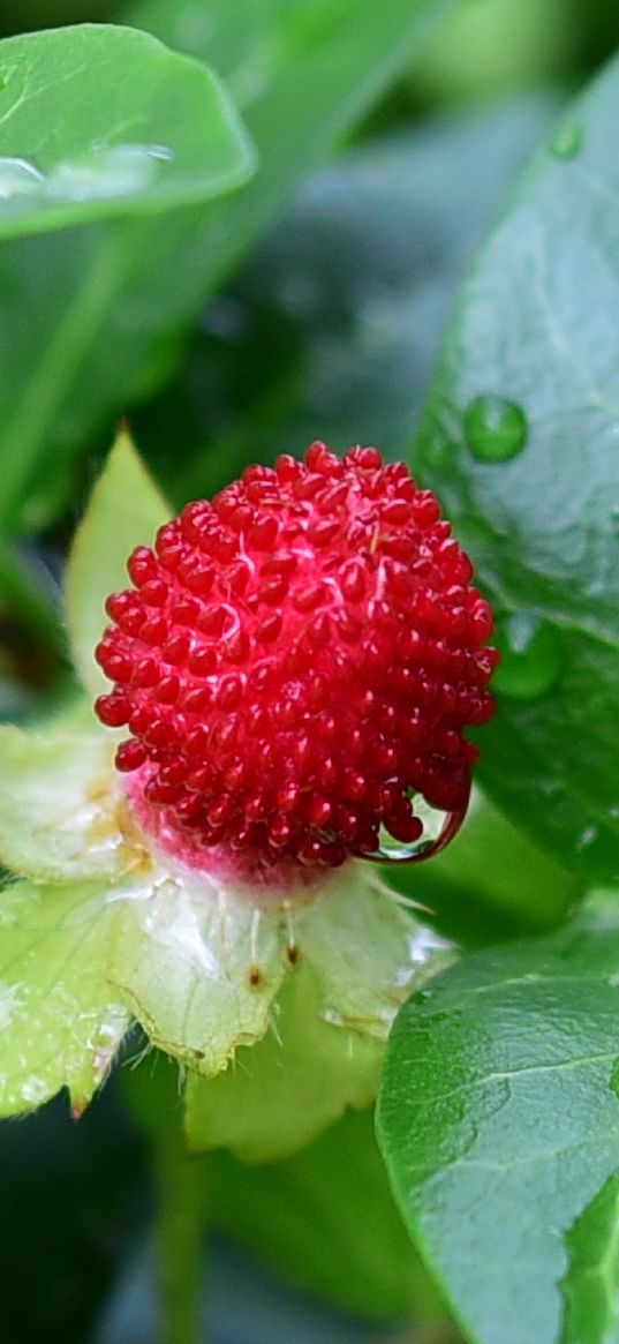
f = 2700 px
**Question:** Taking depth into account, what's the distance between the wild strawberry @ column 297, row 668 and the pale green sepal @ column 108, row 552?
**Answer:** 1.2 centimeters

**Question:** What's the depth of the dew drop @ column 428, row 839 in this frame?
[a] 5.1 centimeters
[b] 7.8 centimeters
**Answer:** b

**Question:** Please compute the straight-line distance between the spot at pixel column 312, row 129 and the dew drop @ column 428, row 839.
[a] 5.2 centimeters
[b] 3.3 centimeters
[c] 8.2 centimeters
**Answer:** b

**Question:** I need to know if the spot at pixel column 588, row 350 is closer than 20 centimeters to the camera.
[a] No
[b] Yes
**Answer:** b

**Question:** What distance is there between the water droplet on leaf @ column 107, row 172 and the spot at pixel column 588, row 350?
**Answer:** 2.3 centimeters

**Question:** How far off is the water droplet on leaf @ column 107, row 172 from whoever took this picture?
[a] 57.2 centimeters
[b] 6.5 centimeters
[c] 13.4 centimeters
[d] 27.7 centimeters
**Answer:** b

